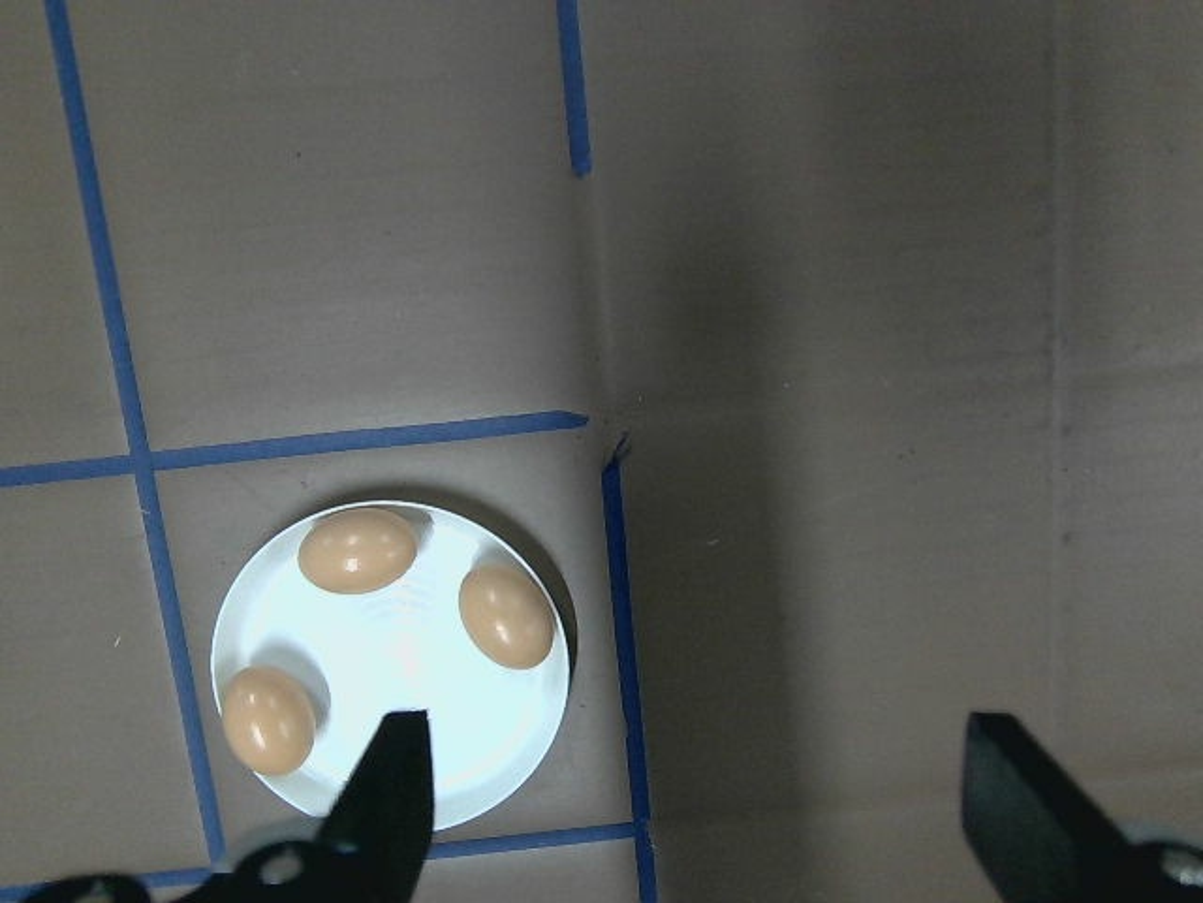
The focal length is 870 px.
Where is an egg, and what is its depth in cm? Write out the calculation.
Location: (358, 550)
Edge pixels: (299, 551), (416, 551)
Size in pixels = 416 − 299 = 117 px
Real size ≈ 5.7 cm
Depth = focal length × real size ÷ size in pixels = 870 × 5.7 ÷ 117 = 42.4 cm
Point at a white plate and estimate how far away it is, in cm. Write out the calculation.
Location: (386, 649)
Edge pixels: (212, 643), (567, 681)
Size in pixels = √((567 − 212)² + (681 − 643)²) = 357 px
Real size ≈ 18.3 cm
Depth = focal length × real size ÷ size in pixels = 870 × 18.3 ÷ 357 = 44.6 cm
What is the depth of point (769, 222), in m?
0.427
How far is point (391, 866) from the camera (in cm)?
12.0
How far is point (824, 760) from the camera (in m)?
0.480
